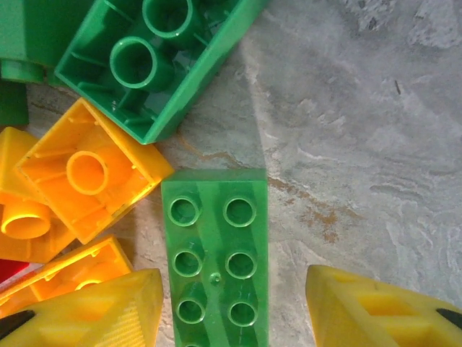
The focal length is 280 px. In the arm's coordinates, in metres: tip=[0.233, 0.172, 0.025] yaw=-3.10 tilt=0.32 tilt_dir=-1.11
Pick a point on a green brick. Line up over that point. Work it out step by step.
Green brick: pixel (216, 253)
Spot straight below the gripper: (235, 280)
Gap right in the image: about -0.003 m
Gap up in the image: about 0.013 m
Image right, in the arm's axes = (cos(yaw), sin(yaw)) = (cos(-3.10), sin(-3.10)) = (-0.999, -0.042)
Image up, in the arm's axes = (-sin(yaw), cos(yaw)) = (0.042, -0.999)
Move = gap right * image right + gap up * image up = -0.003 * (-0.999, -0.042) + 0.013 * (0.042, -0.999) = (0.004, -0.013) m
Target = tip + move = (0.233, 0.172) + (0.004, -0.013) = (0.237, 0.159) m
Length of the move = sqrt(0.004^2 + (-0.013)^2) = 0.014 m
Lined up already (within 0.02 m)? 0.014 < 0.02, so yes
